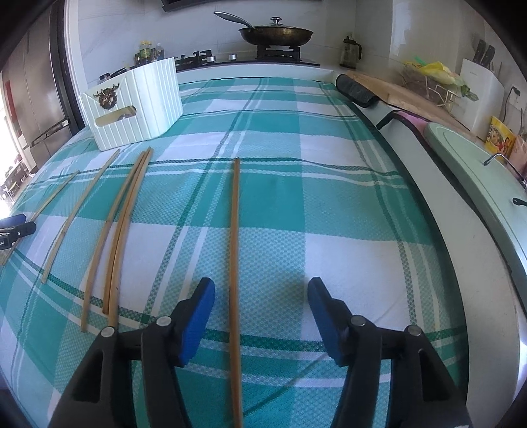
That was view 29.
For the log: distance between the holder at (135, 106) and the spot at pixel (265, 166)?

22.4 cm

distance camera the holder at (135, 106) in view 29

21.7 cm

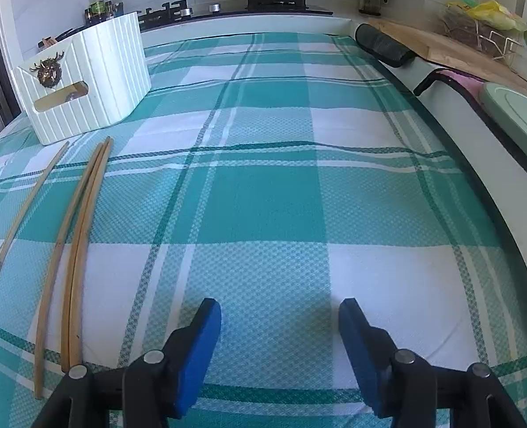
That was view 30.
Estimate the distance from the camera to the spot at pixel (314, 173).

18.5 cm

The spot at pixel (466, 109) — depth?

15.9 cm

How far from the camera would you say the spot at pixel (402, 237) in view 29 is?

13.7 cm

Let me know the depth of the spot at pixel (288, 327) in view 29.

10.6 cm

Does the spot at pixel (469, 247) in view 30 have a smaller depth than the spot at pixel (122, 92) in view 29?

yep

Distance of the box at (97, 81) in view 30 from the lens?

23.1 cm

